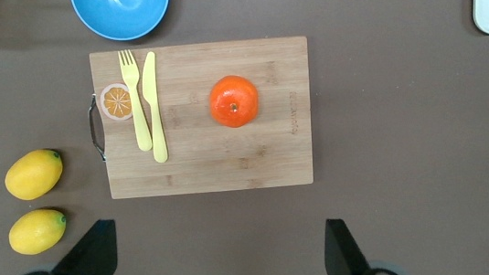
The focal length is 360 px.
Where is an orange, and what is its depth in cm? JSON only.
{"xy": [234, 100], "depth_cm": 48.8}
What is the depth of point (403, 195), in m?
0.593
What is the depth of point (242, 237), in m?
0.600
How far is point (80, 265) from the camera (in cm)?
11.7
